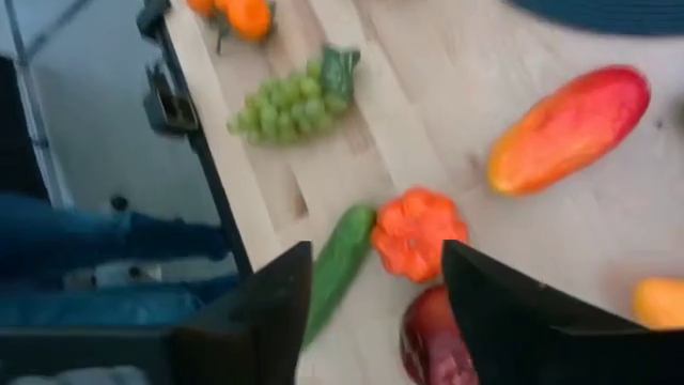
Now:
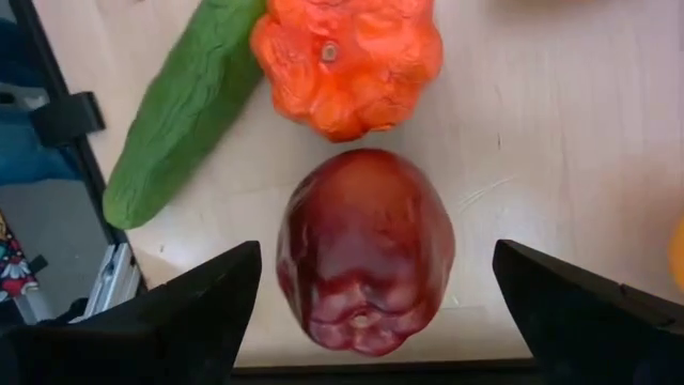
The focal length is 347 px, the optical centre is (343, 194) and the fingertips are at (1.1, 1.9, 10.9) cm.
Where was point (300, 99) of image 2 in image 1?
[400, 266]
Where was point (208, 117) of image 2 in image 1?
[344, 279]
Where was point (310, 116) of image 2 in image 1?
[406, 273]
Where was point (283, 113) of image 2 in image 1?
[392, 274]
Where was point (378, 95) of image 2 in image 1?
[438, 258]
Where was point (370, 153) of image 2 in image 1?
[441, 287]
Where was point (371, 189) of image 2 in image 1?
[446, 307]
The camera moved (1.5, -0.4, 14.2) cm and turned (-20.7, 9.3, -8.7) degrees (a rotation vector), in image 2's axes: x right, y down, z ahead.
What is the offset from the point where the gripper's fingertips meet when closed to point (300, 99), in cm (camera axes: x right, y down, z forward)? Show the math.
Same point in image 1: (400, 266)
Lens distortion: small
With the camera's turn undone = (400, 266) rotated by (20.7, -9.3, 8.7) degrees = (341, 143)
Disparity in y = 143 - 99 = 44 px
Pixels from centre = 143 - 194 = -51 px
Depth = (focal length * move down - pixels from centre * move ahead) / disparity = (347 * (-0.4) - (-51) * 14.2) / 44 = (-138.8 - (-724.2)) / 44 = 585.4 / 44 = 13.3 cm
Right of the camera = (x - centre x) * depth / focal length = (300 - 343) * 13.3 / 347 = -1.6 cm
Down from the camera = (y - centre y) * depth / focal length = (99 - 194) * 13.3 / 347 = -3.6 cm
Offset = (right, down, depth) - fingertips = (-1.6, -3.6, 13.3) - (1.1, 1.9, 10.9) = (-2.7, -5.5, 2.4) cm
Would the fingertips close on that exact spot? no
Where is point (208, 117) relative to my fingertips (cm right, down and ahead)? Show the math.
Same point in image 1: (344, 279)
Lens distortion: small
With the camera's turn undone = (344, 279) rotated by (20.7, -9.3, 8.7) degrees = (284, 147)
Disparity in x = 284 - 208 = 76 px
Pixels from centre = 284 - 343 = -59 px
Depth = (focal length * move right - pixels from centre * move ahead) / disparity = (347 * 1.5 - (-59) * 14.2) / 76 = (520.5 - (-837.8)) / 76 = 1358.3 / 76 = 17.9 cm
Right of the camera = (x - centre x) * depth / focal length = (208 - 343) * 17.9 / 347 = -7.0 cm
Down from the camera = (y - centre y) * depth / focal length = (117 - 194) * 17.9 / 347 = -4.0 cm
Offset = (right, down, depth) - fingertips = (-7.0, -4.0, 17.9) - (1.1, 1.9, 10.9) = (-8.1, -5.9, 7.0) cm
Would the fingertips close on that exact spot? no
